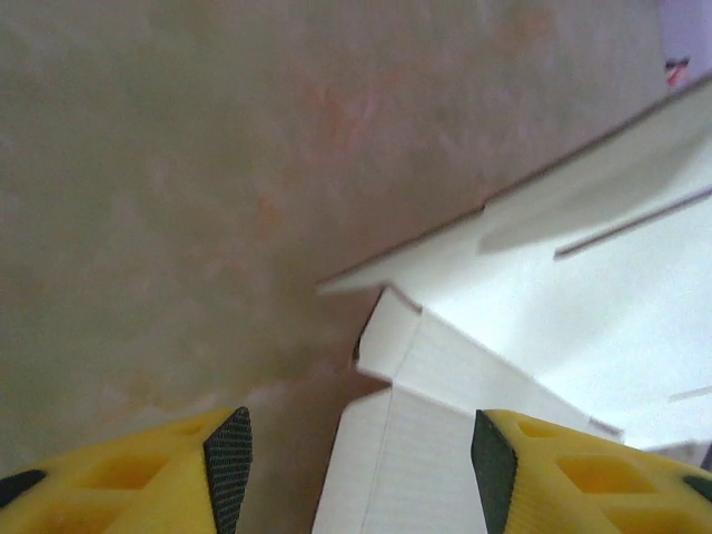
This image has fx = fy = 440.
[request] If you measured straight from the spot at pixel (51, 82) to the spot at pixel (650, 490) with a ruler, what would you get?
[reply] About 14.7cm.
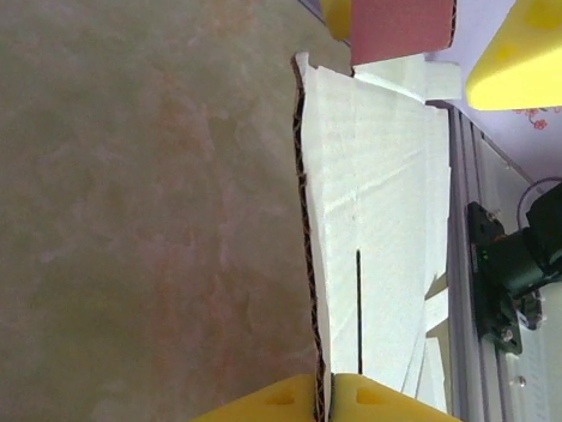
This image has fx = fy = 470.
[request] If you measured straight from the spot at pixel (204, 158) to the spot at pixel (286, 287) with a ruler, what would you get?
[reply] About 11.6cm.
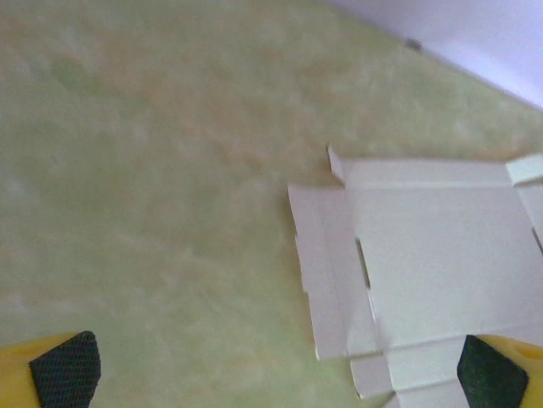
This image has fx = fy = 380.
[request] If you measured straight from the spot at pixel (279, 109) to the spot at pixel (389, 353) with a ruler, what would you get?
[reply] About 21.4cm.
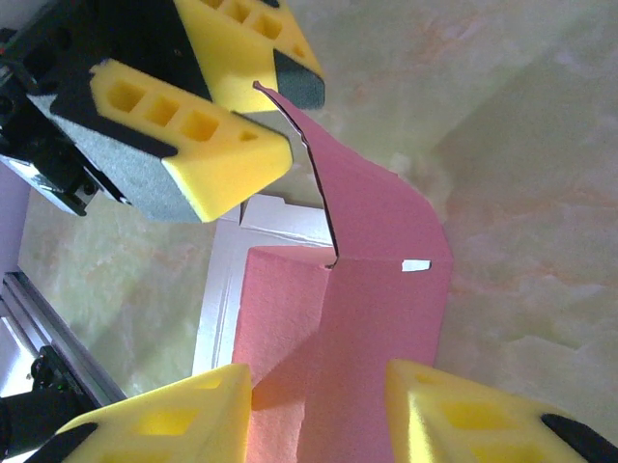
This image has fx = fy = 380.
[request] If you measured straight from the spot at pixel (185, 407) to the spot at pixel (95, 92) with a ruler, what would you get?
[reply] About 9.4cm.
